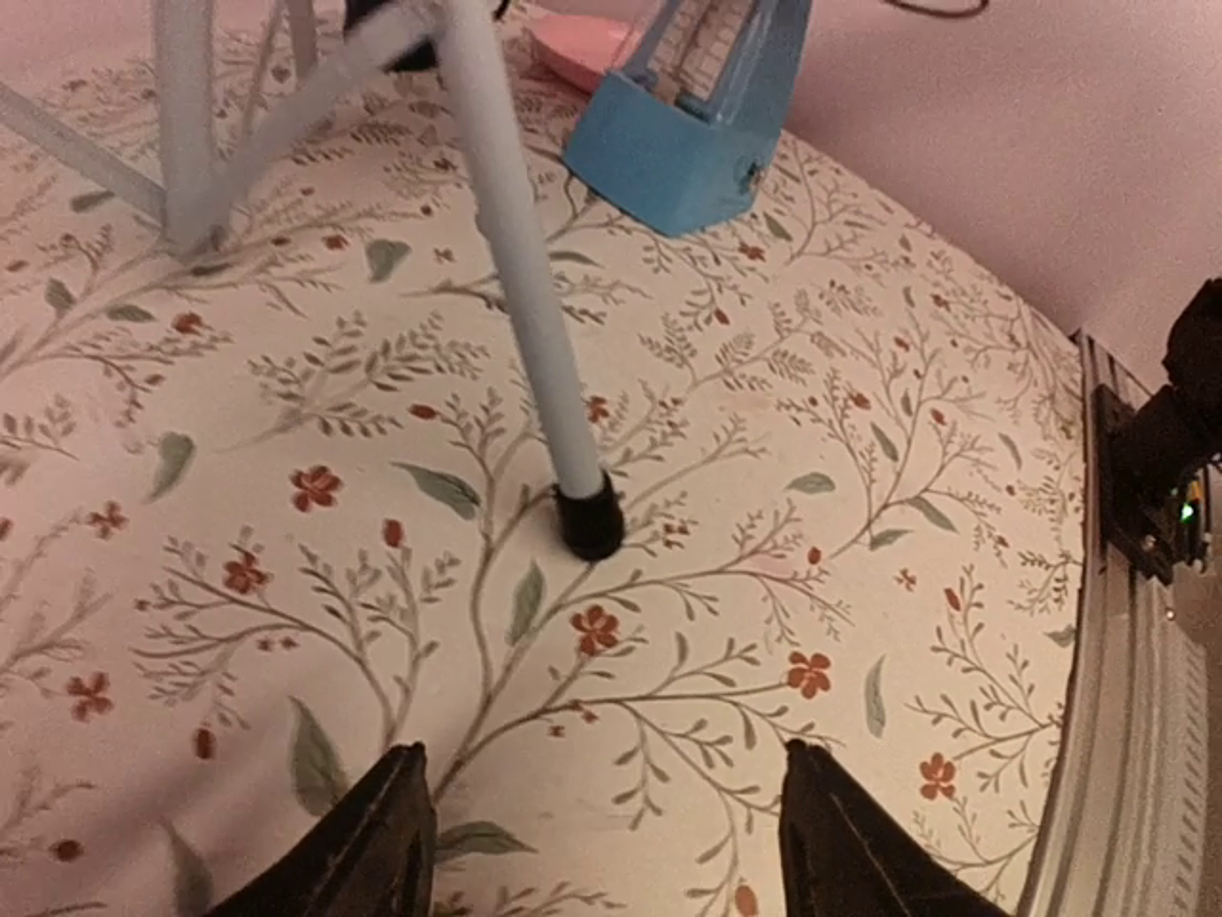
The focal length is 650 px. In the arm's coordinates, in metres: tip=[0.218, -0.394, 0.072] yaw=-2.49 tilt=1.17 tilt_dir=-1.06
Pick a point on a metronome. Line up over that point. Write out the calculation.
Metronome: pixel (695, 115)
Spot straight below the gripper: (521, 828)
Offset right in the picture ~ 0.051 m
Offset up in the picture ~ 0.313 m
Picture right, in the arm's axes = (cos(yaw), sin(yaw)) = (cos(-2.49), sin(-2.49)) = (-0.795, -0.606)
Picture up, in the arm's axes = (-sin(yaw), cos(yaw)) = (0.606, -0.795)
Move = offset right * picture right + offset up * picture up = 0.051 * (-0.795, -0.606) + 0.313 * (0.606, -0.795) = (0.149, -0.280) m
New position = tip + move = (0.218, -0.394) + (0.149, -0.280) = (0.367, -0.674) m
Distance to move = sqrt(0.149**2 + (-0.280)**2) = 0.317 m
Lined up already (within 0.02 m)? 0.317 >= 0.02, so no
